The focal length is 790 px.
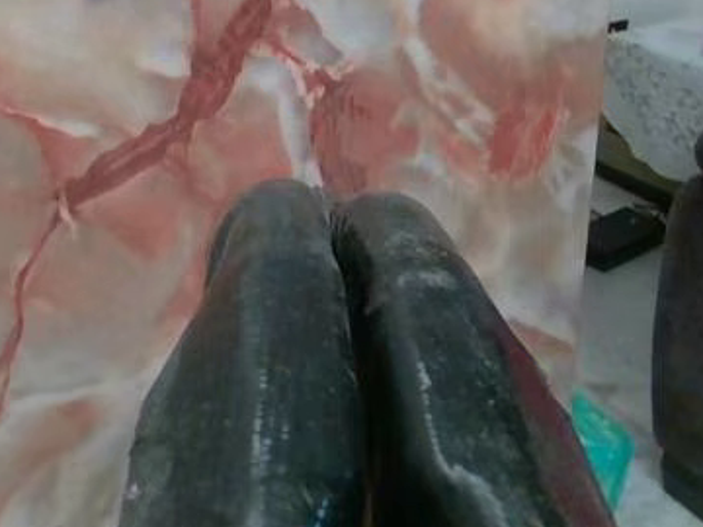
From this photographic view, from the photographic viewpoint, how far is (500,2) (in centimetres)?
28.2

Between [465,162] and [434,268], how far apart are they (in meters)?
0.236

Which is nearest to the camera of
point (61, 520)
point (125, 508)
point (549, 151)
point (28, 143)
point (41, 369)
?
point (125, 508)

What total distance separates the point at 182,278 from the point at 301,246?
0.183 meters

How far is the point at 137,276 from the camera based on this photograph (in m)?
0.240

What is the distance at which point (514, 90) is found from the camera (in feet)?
0.999

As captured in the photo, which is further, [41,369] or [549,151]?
[549,151]

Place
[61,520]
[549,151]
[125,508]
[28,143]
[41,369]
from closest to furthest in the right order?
[125,508]
[28,143]
[41,369]
[61,520]
[549,151]

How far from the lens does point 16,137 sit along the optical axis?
20.0 centimetres

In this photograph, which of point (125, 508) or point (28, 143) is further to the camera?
point (28, 143)

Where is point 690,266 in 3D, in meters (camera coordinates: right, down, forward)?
(0.383, 0.000, 0.962)

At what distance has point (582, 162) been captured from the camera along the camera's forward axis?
0.346 m

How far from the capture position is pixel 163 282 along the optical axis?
0.247 metres

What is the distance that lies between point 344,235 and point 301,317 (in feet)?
0.076

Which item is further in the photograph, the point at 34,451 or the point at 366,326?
the point at 34,451

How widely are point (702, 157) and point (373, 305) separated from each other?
3.002 feet

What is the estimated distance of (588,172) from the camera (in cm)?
35.0

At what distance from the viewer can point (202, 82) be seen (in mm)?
226

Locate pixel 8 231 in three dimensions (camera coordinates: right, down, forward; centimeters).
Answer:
(-9.5, -0.9, 21.0)

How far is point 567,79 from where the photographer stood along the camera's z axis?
12.54 inches

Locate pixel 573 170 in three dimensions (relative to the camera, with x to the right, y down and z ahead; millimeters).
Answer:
(92, -40, 343)

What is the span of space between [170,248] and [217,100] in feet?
0.160

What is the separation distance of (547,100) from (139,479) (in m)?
0.285
